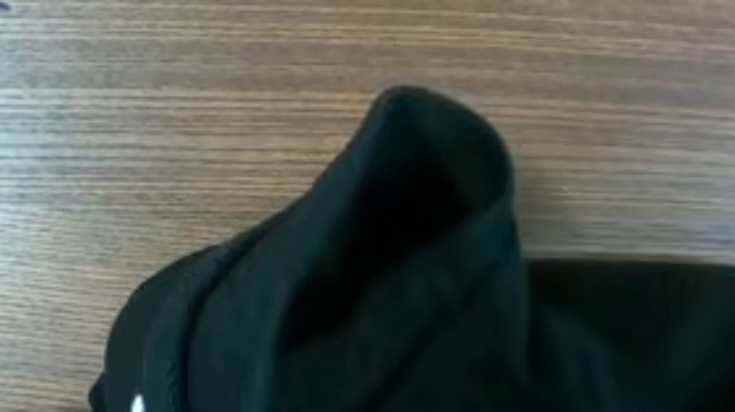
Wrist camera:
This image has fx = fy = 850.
- range to the spot at [707, 183]: 28 centimeters.
- the spot at [705, 222] camera range: 28 centimeters.
- distance from camera to the spot at [678, 35]: 27 centimeters.
- dist the spot at [389, 74] to the spot at [707, 183]: 10 centimeters.
- the spot at [16, 126] distance to camera: 24 centimeters.
- the spot at [705, 222] to the spot at [632, 74] dist: 5 centimeters.
